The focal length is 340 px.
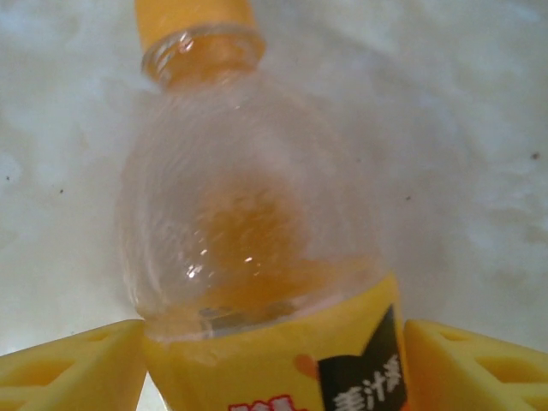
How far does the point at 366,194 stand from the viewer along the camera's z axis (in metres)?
0.122

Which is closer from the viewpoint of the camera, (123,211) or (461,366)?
(461,366)

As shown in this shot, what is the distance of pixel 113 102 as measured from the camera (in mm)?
119

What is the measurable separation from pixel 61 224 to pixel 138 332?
2.19 inches

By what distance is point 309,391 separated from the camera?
0.208ft

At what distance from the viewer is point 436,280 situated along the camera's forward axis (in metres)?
0.122

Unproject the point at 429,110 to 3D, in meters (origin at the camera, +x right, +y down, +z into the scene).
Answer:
(0.058, -0.037, 0.125)

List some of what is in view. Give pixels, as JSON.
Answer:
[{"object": "clear plastic bottle", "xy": [257, 223]}]

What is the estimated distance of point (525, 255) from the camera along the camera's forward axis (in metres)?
0.125

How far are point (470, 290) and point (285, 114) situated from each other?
0.093m

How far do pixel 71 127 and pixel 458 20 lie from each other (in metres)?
0.149

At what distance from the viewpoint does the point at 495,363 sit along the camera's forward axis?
2.78 inches

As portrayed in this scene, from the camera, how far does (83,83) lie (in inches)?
4.67

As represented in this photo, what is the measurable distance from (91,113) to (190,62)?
0.040m

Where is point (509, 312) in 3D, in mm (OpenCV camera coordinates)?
(87, 38, 123)

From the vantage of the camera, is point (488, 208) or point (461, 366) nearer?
point (461, 366)

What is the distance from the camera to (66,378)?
6.2 centimetres
